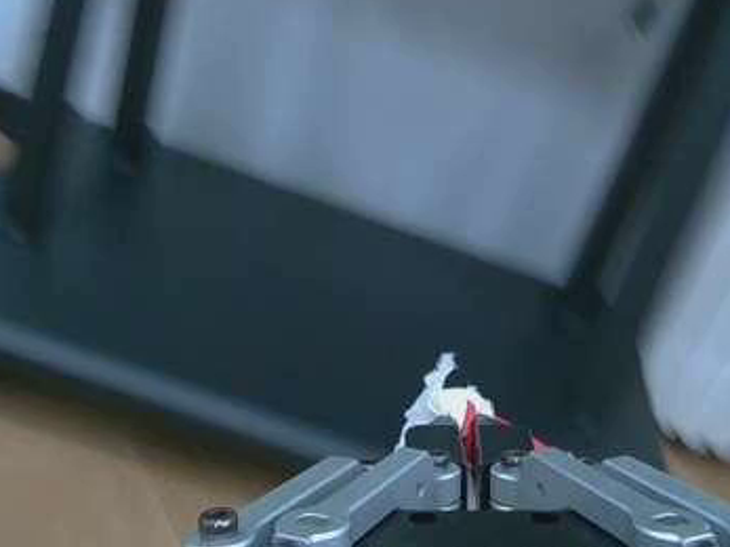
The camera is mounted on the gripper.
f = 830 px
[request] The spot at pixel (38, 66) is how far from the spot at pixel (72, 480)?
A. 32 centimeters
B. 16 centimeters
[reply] A.
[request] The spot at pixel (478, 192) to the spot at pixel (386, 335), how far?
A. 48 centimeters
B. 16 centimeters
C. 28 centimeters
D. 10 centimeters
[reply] C.
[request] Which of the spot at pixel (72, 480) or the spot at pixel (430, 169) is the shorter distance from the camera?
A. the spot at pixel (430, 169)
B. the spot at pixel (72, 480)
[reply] B.
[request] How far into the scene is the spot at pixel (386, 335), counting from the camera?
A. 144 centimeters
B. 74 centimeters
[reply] B.
